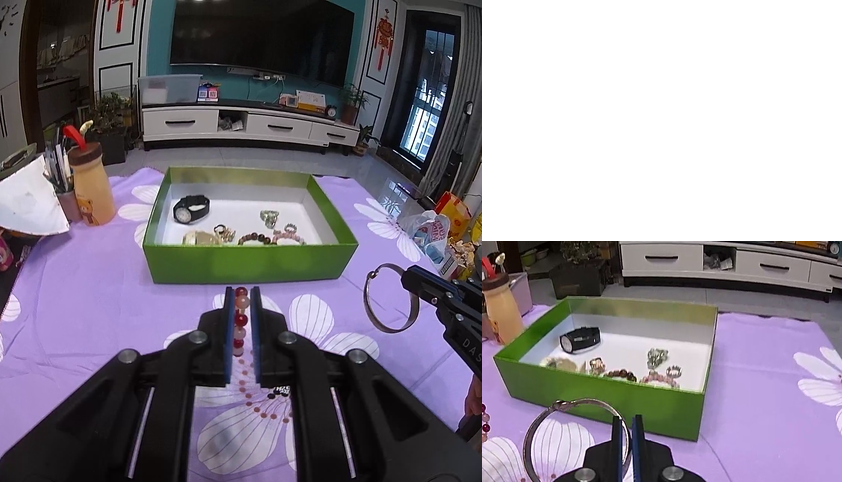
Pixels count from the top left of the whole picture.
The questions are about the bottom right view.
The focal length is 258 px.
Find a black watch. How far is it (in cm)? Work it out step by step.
Position in the image: (581, 339)
Edge pixels: (560, 346), (600, 332)
Apparent size = sqrt((600 - 560)^2 + (346 - 332)^2) = 42 px
True size: about 7.8 cm
Depth = focal length * true size / apparent size = 258 * 7.8 / 42 = 47.9 cm
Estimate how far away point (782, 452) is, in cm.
24.1
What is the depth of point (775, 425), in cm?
27.4
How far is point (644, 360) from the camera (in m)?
0.41
